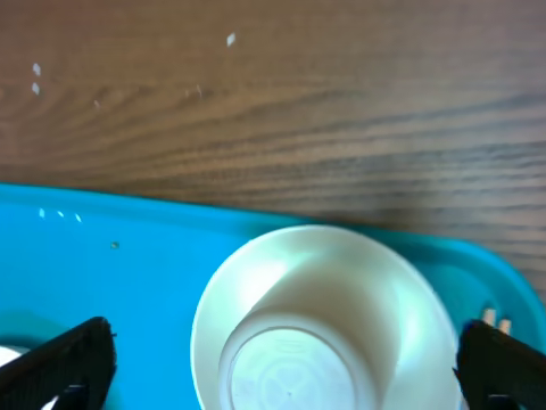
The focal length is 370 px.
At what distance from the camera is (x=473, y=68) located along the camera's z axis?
0.614 feet

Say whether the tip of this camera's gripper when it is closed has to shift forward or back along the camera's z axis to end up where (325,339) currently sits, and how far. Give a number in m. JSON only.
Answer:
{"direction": "forward", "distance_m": 0.024}

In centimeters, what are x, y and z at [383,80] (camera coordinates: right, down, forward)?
(6.2, -6.9, 20.2)

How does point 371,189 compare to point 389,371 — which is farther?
point 371,189

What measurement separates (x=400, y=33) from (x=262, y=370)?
0.602 ft

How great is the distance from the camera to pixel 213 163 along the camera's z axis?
234mm

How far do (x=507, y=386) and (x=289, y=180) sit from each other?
158 millimetres

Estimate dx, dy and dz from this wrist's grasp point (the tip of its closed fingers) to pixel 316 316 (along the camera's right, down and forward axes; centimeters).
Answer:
(1.2, 0.3, 3.0)

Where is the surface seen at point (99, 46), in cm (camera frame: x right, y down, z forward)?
(-12.4, -11.4, 26.7)

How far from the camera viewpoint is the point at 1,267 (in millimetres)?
286

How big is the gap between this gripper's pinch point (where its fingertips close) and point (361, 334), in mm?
43

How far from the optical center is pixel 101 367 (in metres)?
0.09

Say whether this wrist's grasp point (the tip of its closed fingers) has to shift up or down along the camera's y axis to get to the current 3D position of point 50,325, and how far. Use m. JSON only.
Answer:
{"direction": "down", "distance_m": 0.052}

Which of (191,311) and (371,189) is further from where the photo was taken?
(191,311)

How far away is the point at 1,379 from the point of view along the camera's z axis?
64 millimetres

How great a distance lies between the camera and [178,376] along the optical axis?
0.23 metres

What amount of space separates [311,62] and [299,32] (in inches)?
0.79

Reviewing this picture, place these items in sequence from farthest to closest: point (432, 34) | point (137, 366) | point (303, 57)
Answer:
1. point (137, 366)
2. point (303, 57)
3. point (432, 34)

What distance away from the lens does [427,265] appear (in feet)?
0.62

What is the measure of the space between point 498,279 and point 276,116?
14.6cm

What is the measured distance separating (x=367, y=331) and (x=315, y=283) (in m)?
0.03

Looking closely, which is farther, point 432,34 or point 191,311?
point 191,311

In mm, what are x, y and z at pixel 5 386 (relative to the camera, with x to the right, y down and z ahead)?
(-44, 30, 62)

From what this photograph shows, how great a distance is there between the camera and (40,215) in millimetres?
275

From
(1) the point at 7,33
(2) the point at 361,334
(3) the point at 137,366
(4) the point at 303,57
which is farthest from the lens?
(1) the point at 7,33

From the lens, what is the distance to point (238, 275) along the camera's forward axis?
173mm

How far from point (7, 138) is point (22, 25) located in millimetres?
89
